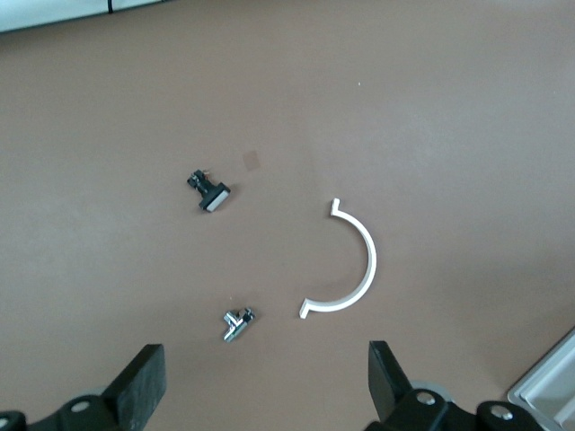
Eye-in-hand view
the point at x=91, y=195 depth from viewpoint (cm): 56.4
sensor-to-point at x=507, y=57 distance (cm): 57.4
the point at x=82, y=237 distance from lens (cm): 56.4
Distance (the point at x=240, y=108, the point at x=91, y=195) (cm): 28.2
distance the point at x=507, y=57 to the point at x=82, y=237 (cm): 76.1
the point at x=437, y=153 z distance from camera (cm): 57.0
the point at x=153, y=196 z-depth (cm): 56.5
